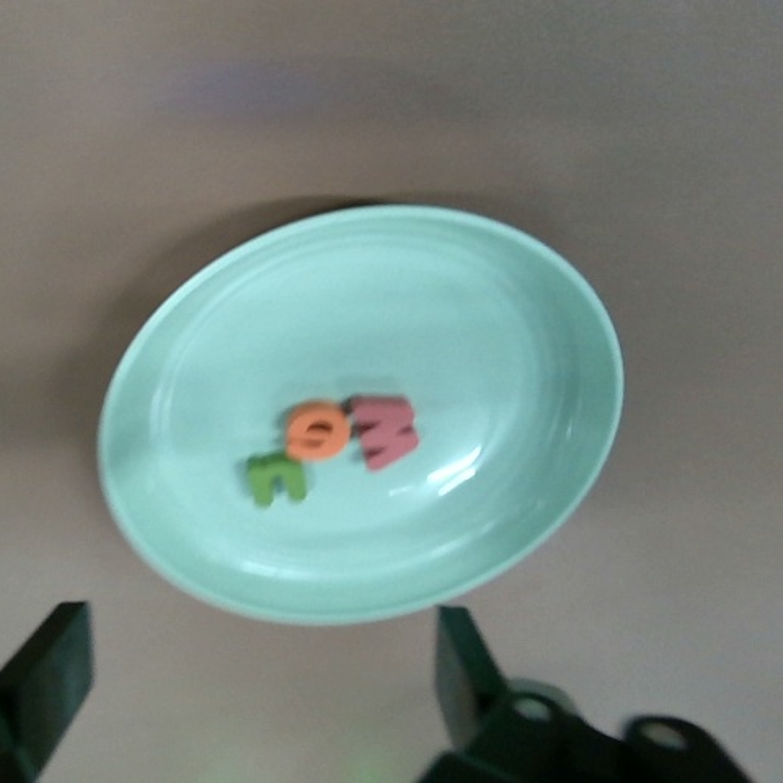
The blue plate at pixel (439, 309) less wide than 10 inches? yes
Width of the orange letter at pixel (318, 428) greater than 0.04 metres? no
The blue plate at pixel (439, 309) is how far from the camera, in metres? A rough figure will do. Around 0.23 metres.
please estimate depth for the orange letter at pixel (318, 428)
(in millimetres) Maybe 252 millimetres.
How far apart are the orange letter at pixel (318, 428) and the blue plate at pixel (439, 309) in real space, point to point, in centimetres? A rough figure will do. Around 7 centimetres, point to point.
